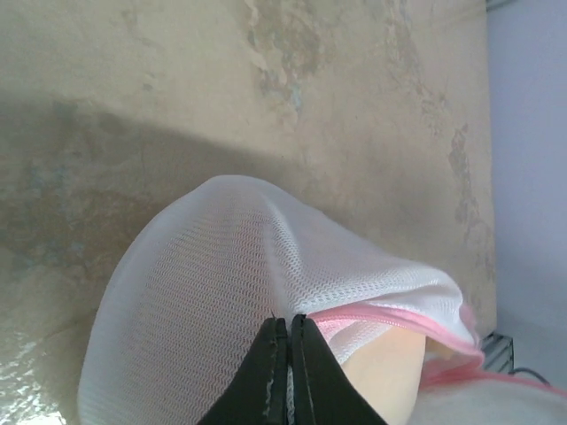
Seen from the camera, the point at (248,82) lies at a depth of nine inches.
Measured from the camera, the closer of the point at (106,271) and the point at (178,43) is the point at (106,271).
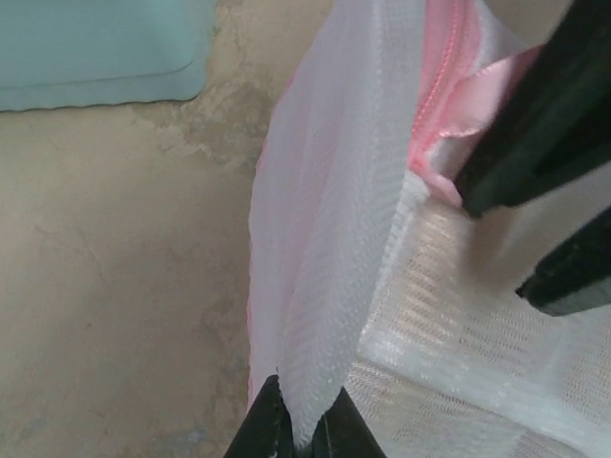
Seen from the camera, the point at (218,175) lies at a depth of thirteen inches.
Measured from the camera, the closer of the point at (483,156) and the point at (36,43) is the point at (483,156).
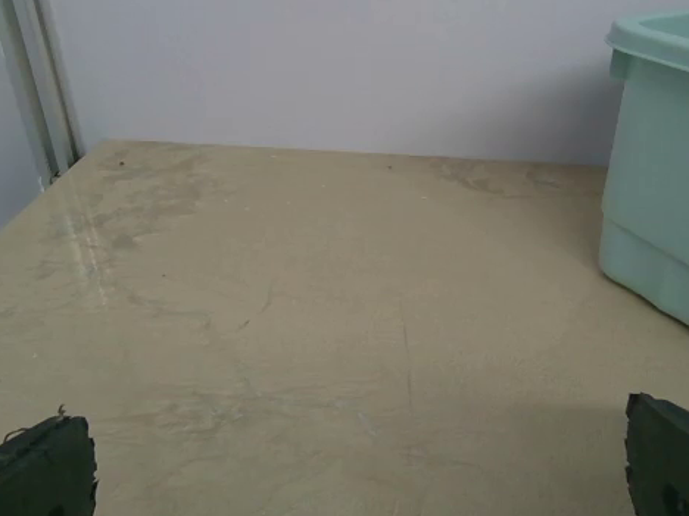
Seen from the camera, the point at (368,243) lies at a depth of fifteen inches.
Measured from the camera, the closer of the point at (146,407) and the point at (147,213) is the point at (146,407).
